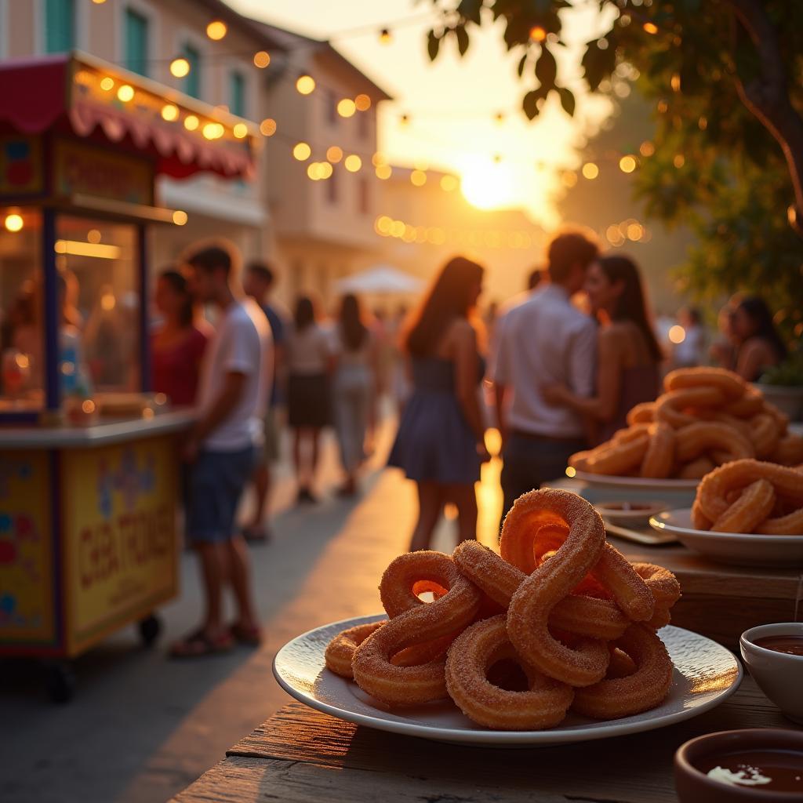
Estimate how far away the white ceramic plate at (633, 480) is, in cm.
291.4
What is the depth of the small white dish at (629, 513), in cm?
260.0
